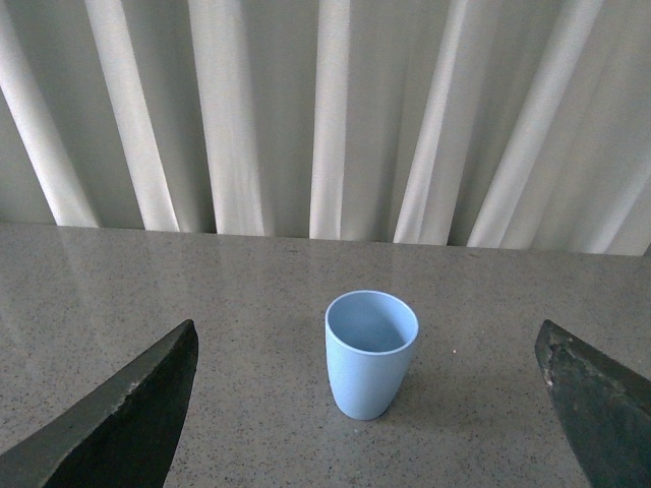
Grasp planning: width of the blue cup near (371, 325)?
About 2.7 in.

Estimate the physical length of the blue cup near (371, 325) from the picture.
About 4.6 in.

